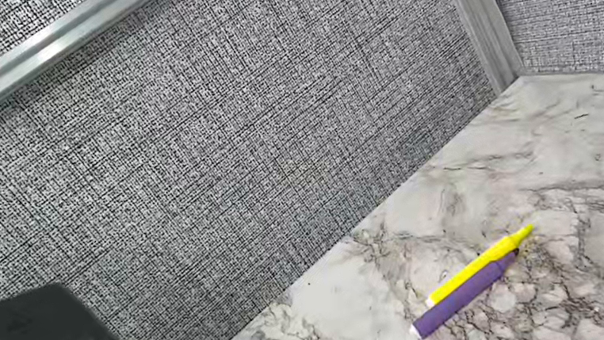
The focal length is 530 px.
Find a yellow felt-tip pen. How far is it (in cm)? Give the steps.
Position in the image: (513, 240)
Edge pixels: (427, 300), (534, 226)
Span in pixels = √((534 - 427)² + (300 - 226)²) = 130 px
Actual span ≈ 12.2 cm
Depth = focal length × actual span / span in pixels = 530 × 12.2 / 130 = 49.7 cm
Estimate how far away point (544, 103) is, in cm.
69.4
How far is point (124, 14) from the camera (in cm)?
63.2
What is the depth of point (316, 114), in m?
0.753
